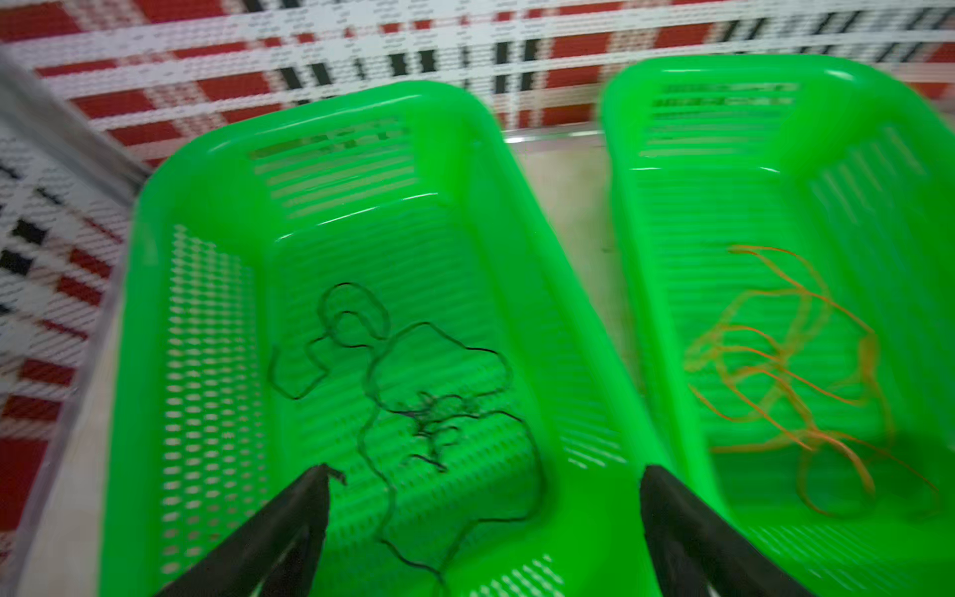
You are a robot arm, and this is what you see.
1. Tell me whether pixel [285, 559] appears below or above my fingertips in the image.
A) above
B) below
B) below
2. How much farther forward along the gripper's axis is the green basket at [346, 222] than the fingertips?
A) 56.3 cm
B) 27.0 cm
B) 27.0 cm
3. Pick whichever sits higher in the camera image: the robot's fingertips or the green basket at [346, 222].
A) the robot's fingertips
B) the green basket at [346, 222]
B) the green basket at [346, 222]
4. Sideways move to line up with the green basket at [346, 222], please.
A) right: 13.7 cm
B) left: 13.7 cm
B) left: 13.7 cm
